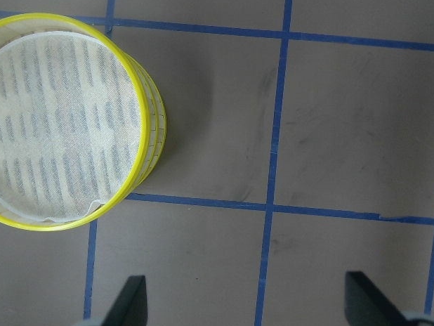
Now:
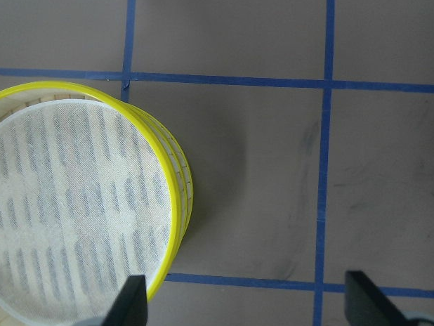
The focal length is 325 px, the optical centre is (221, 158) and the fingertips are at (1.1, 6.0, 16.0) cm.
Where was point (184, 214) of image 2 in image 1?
[154, 136]
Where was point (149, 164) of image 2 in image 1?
[125, 90]
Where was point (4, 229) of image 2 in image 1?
[3, 141]
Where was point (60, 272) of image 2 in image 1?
[51, 178]
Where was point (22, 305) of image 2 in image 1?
[18, 204]
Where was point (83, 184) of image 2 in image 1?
[70, 105]
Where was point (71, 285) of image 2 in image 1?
[60, 189]
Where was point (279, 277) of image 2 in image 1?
[236, 199]
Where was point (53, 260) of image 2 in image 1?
[45, 168]
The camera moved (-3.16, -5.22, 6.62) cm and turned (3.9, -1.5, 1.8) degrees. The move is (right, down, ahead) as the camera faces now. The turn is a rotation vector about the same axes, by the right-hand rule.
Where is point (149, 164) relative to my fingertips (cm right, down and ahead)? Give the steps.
In image 1: (125, 90)
Lens distortion: small
Corrected for the turn = (125, 90) rotated by (-3.9, 1.5, -1.8) degrees = (134, 116)
Disparity in y = 116 − 164 = -48 px
Pixels from centre = 116 − 158 = -42 px
Depth = (focal length × move down − pixels from centre × move ahead) / disparity = (325 × (-5.22) − (-42) × 6.62) / (-48) = (-1696.5 − (-278.04)) / (-48) = -1418.46 / (-48) = 29.6 cm
Right of the camera = (x − centre x) × depth / focal length = (149 − 221) × 29.6 / 325 = -6.6 cm
Down from the camera = (y − centre y) × depth / focal length = (164 − 158) × 29.6 / 325 = 0.5 cm
Offset = (right, down, depth) − fingertips = (-6.6, 0.5, 29.6) − (1.1, 6.0, 16.0) = (-7.7, -5.5, 13.6) cm
Between the fingers? no
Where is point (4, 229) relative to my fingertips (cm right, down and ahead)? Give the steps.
In image 1: (3, 141)
Lens distortion: small
Corrected for the turn = (3, 141) rotated by (-3.9, 1.5, -1.8) degrees = (15, 170)
Disparity in y = 170 − 229 = -59 px
Pixels from centre = 170 − 158 = 12 px
Depth = (focal length × move down − pixels from centre × move ahead) / disparity = (325 × (-5.22) − 12 × 6.62) / (-59) = (-1696.5 − 79.44) / (-59) = -1775.94 / (-59) = 30.1 cm
Right of the camera ≈ -20.2 cm
Down from the camera ≈ 6.7 cm
Offset = (right, down, depth) − fingertips = (-20.2, 6.7, 30.1) − (1.1, 6.0, 16.0) = (-21.3, 0.7, 14.1) cm
Between the fingers? no
